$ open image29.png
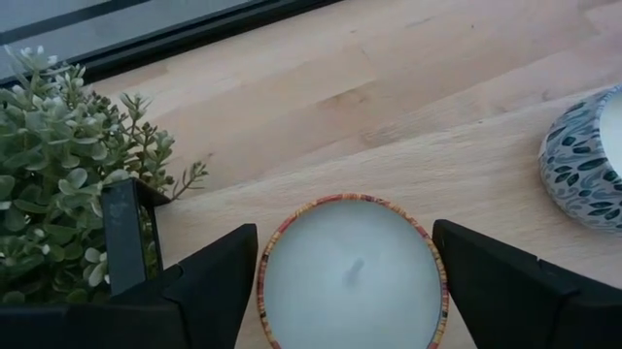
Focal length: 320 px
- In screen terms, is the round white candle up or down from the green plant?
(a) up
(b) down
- b
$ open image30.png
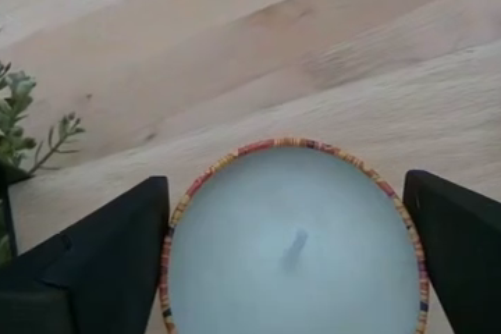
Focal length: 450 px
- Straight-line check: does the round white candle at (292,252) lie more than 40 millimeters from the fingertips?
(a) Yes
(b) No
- b
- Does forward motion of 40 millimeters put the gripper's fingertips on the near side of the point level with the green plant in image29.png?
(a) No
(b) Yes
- a
